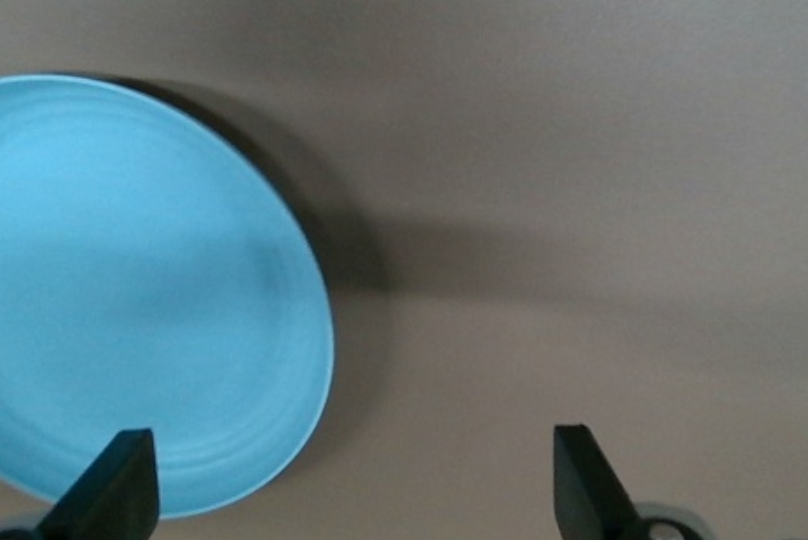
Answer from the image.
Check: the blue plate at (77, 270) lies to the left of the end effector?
yep
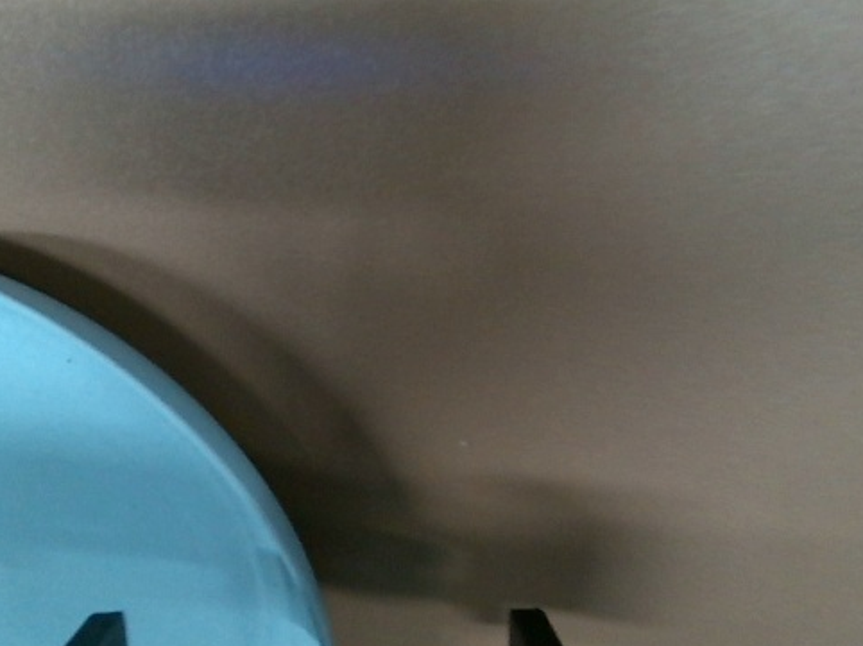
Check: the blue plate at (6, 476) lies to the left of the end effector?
yep
